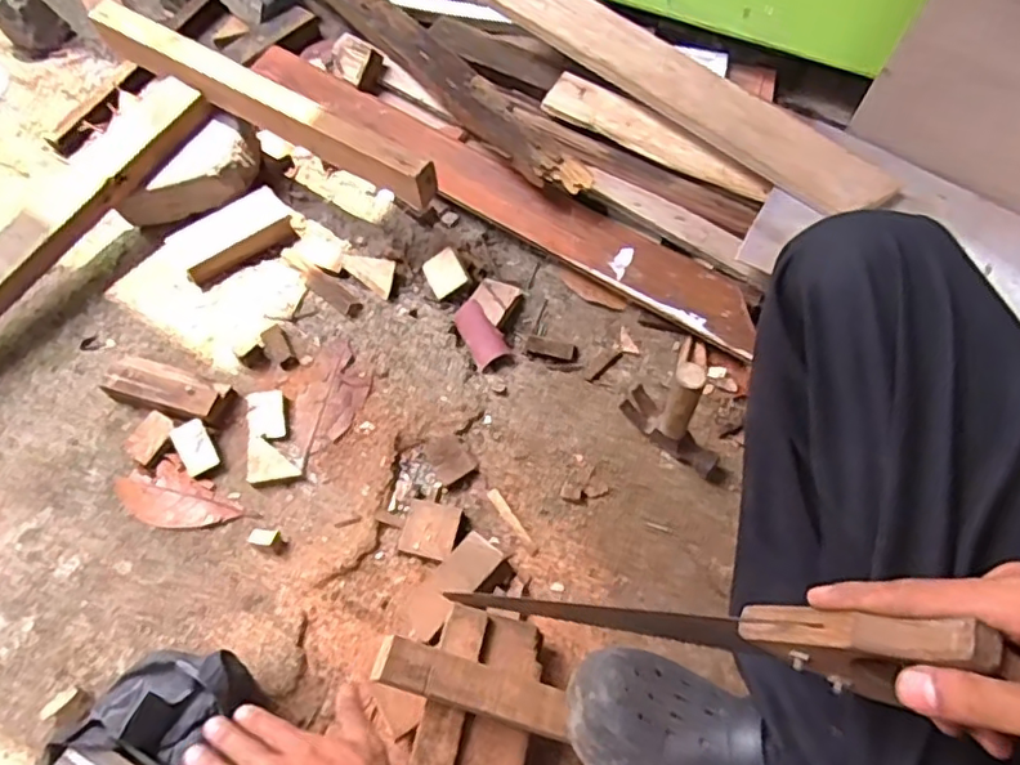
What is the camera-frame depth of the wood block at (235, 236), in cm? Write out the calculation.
Opposite edges: (172, 264), (285, 204)
Actual size parallel to the image plane ≈ 17.5 cm
Apparent size = √((285 - 172)² + (264 - 204)²) = 128 px
Focal length ≈ 720 px
Distance = focal length × actual size / apparent size = 720 × 17.5 / 128 = 98.4 cm
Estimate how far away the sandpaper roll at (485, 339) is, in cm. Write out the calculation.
Opposite edges: (464, 302), (495, 361)
Actual size parallel to the image plane ≈ 8.6 cm
Apparent size = √((495 - 464)² + (361 - 302)²) = 67 px
Distance = focal length × actual size / apparent size = 720 × 8.6 / 67 = 92.4 cm
